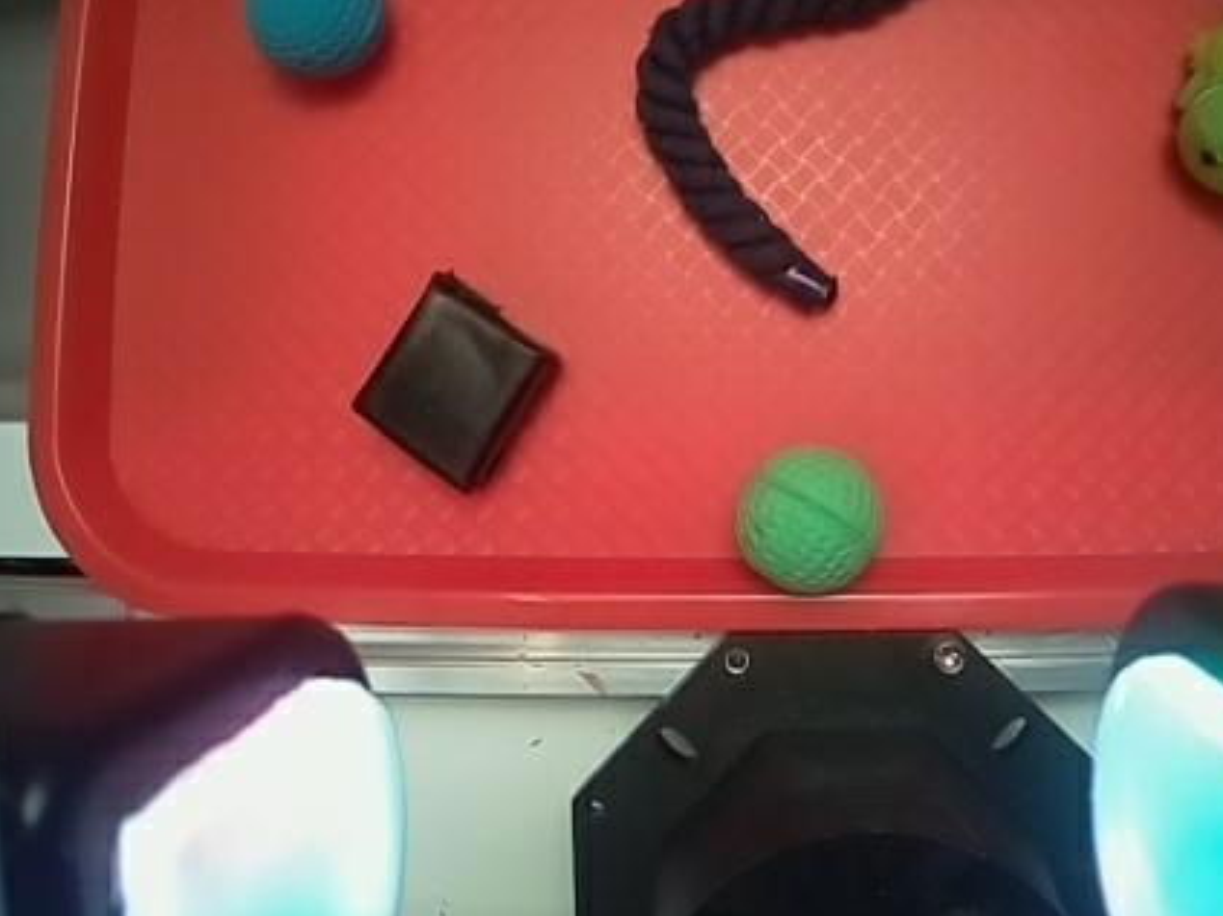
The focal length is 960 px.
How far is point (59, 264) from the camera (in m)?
0.278
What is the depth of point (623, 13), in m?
0.295
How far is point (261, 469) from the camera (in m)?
0.283
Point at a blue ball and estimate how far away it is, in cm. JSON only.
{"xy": [316, 7], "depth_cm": 27.0}
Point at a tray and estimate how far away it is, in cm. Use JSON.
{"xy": [987, 408], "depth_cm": 28.2}
